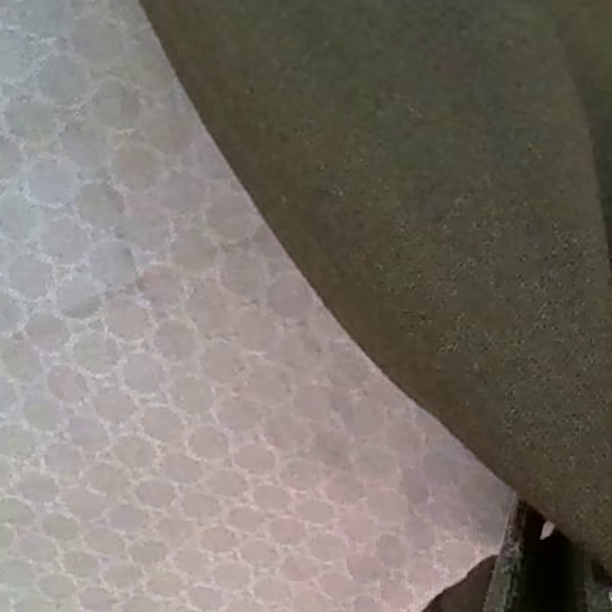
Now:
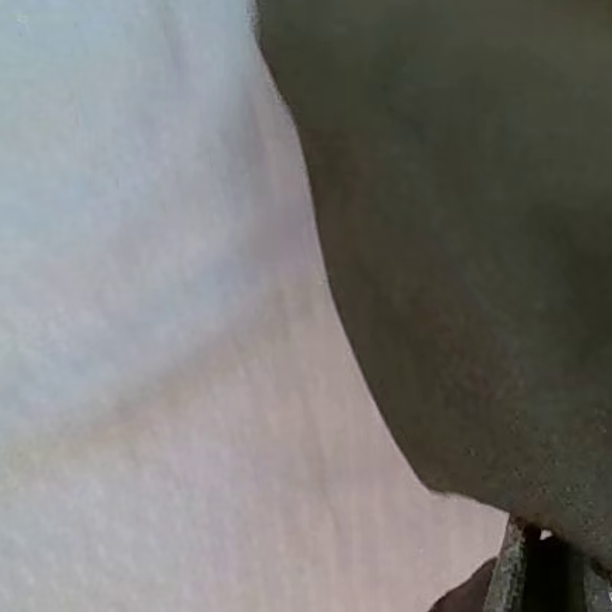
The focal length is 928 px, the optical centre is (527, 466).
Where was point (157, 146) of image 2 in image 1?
out of view
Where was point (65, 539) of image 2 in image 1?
out of view
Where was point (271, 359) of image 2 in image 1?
out of view
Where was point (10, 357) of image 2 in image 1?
out of view
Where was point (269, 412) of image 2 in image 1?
out of view
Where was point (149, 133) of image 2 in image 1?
out of view
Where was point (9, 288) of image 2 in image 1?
out of view
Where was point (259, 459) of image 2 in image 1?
out of view
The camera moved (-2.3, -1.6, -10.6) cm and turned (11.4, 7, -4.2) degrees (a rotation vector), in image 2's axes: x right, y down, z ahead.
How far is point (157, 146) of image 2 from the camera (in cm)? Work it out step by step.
Same point in image 1: out of view, so can't triangulate
Depth ≈ 22.5 cm
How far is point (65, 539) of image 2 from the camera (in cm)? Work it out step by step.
Same point in image 1: out of view, so can't triangulate
Depth ≈ 23.3 cm
